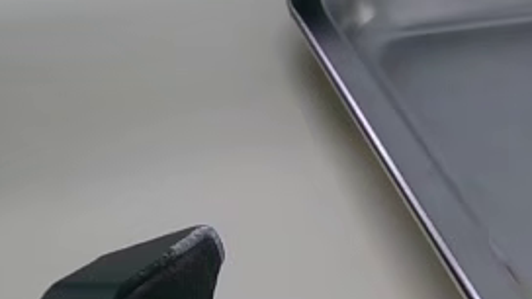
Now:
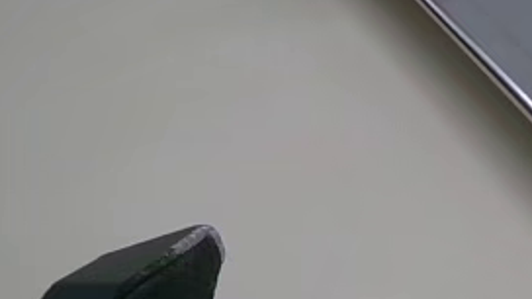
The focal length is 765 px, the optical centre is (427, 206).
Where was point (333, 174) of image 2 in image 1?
out of view
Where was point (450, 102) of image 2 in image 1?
out of view
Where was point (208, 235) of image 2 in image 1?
on the gripper
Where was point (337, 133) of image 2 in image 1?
out of view
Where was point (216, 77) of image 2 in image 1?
out of view
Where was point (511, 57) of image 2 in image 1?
out of view
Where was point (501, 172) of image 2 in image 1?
out of view
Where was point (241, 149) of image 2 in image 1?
out of view
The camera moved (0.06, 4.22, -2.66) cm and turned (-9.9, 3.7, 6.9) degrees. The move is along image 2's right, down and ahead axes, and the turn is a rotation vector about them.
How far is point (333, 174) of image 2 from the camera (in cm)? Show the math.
Same point in image 1: out of view, so can't triangulate
Depth ≈ 17.7 cm
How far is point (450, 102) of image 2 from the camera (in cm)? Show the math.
Same point in image 1: out of view, so can't triangulate
Depth ≈ 19.6 cm
